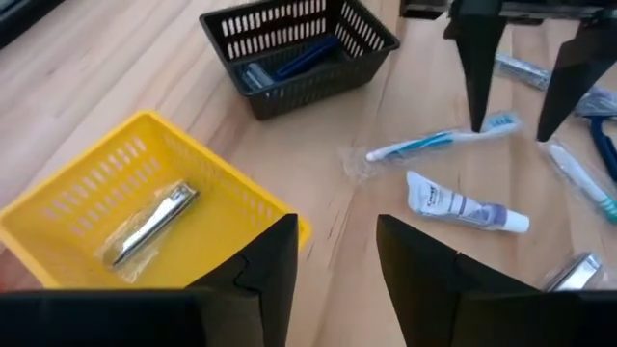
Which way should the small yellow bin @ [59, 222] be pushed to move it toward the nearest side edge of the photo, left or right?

Left.

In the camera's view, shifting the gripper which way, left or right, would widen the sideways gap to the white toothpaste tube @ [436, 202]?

Left.

